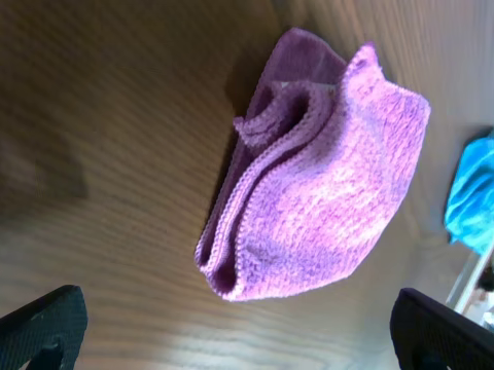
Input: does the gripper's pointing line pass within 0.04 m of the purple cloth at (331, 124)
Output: No
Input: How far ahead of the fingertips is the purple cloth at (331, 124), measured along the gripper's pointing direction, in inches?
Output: 2.0 in
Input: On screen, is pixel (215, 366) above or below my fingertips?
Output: Below
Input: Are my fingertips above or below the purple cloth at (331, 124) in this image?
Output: Below
